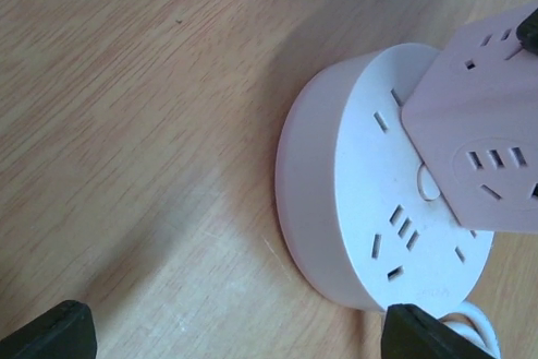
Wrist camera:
Prompt: To centre the plug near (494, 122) in the frame, would a left or right pan of the camera help?
Response: right

Prompt: Cutting a strip off one side of this photo to lose the plug but keep the socket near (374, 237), which side should I cut, right or left?
Response: right

Prompt: Suppose a check flags an error unless the socket sits left of the gripper from the camera's view. Would the check pass?
Response: no

